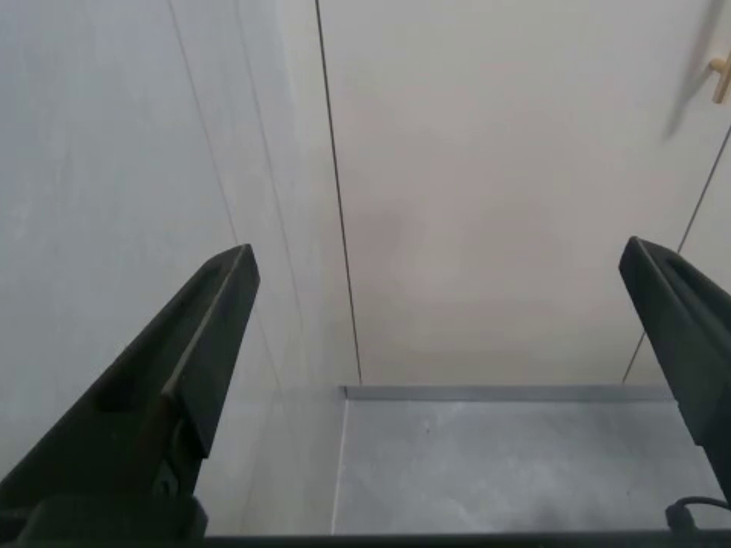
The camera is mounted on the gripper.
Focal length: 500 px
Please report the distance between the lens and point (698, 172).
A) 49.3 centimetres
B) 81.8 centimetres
A)
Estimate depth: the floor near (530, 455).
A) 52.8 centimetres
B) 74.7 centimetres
B)
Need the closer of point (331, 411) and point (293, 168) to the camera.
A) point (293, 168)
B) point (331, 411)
A)
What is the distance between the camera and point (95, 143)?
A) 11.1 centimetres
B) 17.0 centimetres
B)
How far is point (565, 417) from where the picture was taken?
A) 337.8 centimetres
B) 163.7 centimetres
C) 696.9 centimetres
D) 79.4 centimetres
D)
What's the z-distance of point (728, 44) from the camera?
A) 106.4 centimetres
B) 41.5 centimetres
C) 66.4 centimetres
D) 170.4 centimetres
B)
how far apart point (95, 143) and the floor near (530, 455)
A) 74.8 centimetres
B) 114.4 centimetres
A)
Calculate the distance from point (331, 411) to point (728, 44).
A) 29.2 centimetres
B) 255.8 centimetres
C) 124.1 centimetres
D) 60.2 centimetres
D)
